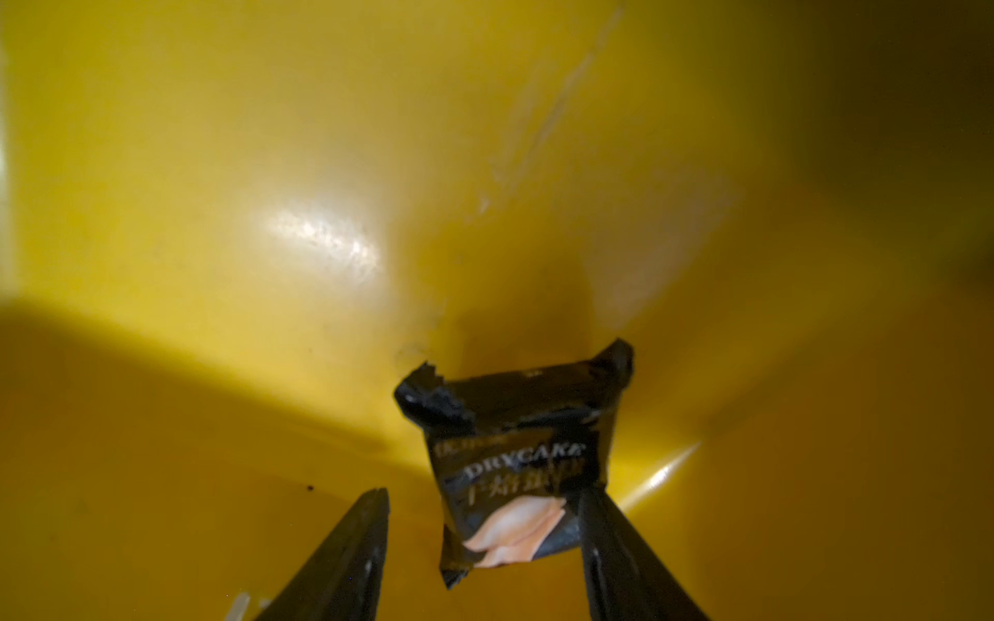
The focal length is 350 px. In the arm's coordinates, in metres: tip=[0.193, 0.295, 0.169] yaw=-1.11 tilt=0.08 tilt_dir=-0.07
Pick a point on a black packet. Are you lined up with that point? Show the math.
Black packet: pixel (515, 516)
Going straight down, the gripper lands at: (487, 509)
Gap right in the picture ≈ 0.008 m
Gap up in the picture ≈ -0.003 m
Picture right, in the arm's axes = (cos(yaw), sin(yaw)) = (cos(-1.11), sin(-1.11)) = (0.445, -0.896)
Picture up, in the arm's axes = (-sin(yaw), cos(yaw)) = (0.896, 0.445)
Move = gap right × picture right + gap up × picture up = 0.008 × (0.445, -0.896) + (-0.003) × (0.896, 0.445) = (0.001, -0.009) m
Target = tip + move = (0.193, 0.295) + (0.001, -0.009) = (0.194, 0.286) m
Length of the move = √(0.001² + (-0.009)²) = 0.009 m
Lined up (within 0.02 m)? 0.009 < 0.02, so yes
